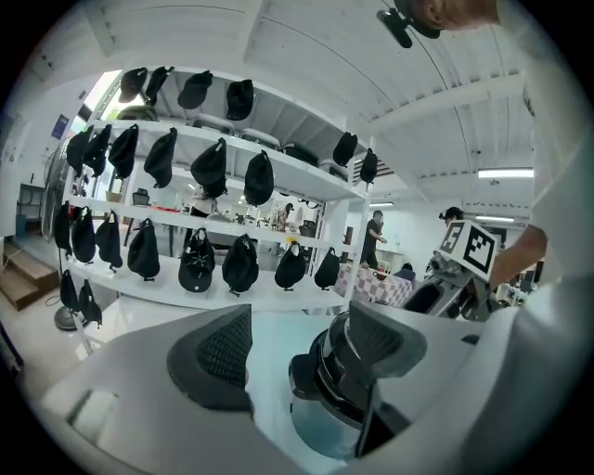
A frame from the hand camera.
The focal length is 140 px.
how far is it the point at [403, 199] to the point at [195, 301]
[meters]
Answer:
It's about 5.306 meters.
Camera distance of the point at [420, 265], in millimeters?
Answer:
Estimated at 3199 millimeters.
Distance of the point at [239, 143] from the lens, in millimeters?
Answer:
Roughly 581 millimeters.
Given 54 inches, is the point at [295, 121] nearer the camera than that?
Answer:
Yes.
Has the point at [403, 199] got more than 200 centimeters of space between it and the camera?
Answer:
Yes.
